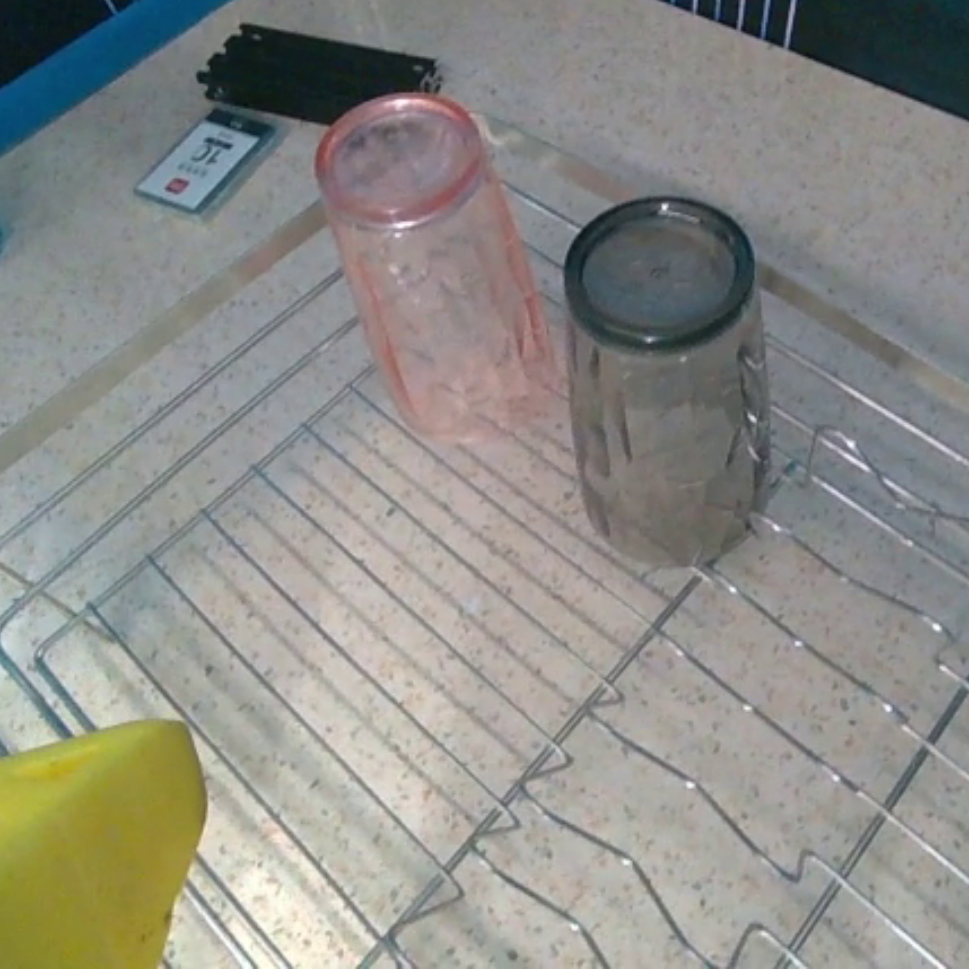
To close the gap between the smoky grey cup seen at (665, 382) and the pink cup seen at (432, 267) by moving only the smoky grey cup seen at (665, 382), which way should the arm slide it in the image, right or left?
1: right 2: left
2
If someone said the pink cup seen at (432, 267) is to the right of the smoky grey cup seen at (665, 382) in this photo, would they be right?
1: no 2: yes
1
